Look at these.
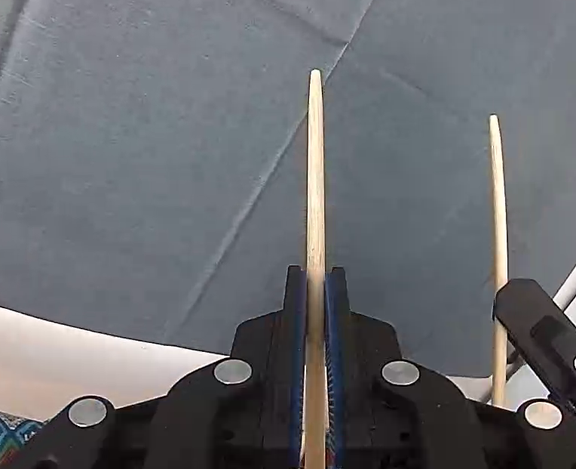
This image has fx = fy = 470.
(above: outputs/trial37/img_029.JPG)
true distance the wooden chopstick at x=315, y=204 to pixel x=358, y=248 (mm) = 292
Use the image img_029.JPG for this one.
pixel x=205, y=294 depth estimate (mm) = 396
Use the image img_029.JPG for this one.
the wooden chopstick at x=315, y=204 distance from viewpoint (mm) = 144
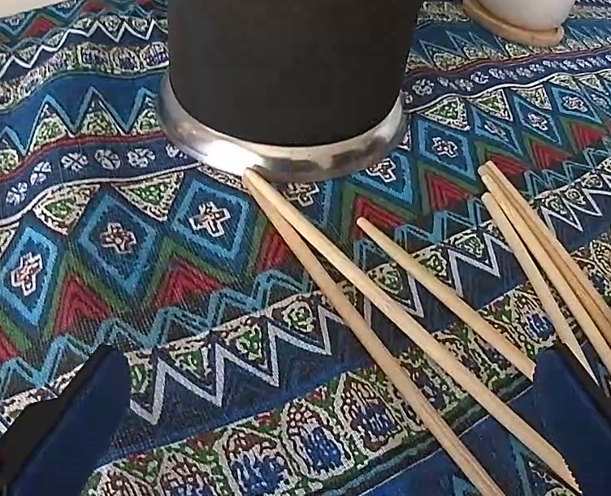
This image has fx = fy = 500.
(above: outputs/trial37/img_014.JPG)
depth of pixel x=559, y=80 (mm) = 279
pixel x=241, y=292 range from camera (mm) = 161
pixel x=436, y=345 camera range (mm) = 149
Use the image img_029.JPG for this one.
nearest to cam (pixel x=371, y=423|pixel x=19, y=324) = pixel x=371, y=423
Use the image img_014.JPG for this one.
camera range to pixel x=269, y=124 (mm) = 186
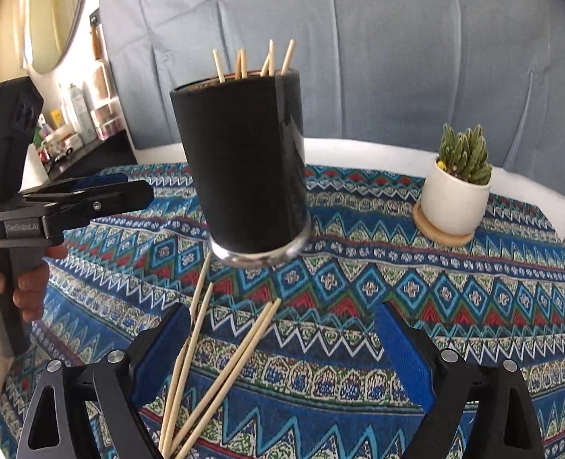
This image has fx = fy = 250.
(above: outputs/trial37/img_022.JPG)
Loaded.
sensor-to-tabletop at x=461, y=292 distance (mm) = 183
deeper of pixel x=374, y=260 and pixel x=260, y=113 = pixel x=374, y=260
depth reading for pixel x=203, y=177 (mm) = 191
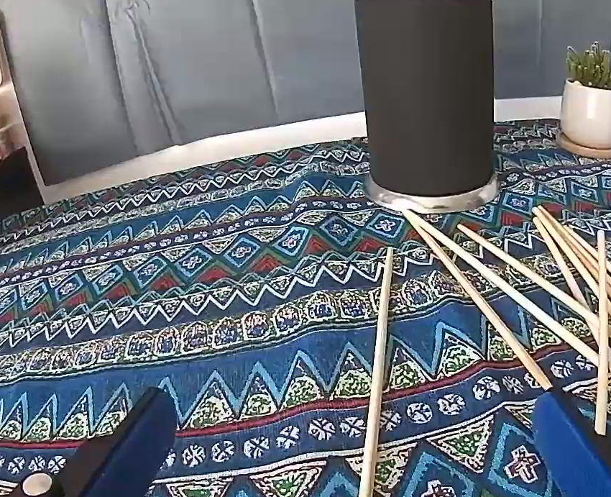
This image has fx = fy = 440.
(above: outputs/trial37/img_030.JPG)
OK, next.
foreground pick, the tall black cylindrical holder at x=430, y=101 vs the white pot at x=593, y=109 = tall black cylindrical holder
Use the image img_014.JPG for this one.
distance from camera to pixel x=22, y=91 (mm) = 221
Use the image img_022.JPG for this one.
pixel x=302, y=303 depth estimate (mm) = 198
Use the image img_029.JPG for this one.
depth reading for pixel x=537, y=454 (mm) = 61
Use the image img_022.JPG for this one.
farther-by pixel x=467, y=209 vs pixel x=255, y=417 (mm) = 69
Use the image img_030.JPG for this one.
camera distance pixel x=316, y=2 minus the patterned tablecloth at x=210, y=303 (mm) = 246
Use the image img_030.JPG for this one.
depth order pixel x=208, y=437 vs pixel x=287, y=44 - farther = pixel x=287, y=44
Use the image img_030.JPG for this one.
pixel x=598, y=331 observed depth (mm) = 180
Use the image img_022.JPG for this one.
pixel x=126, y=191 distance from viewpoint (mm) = 126
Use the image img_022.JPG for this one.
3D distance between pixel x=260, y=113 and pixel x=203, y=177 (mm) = 71
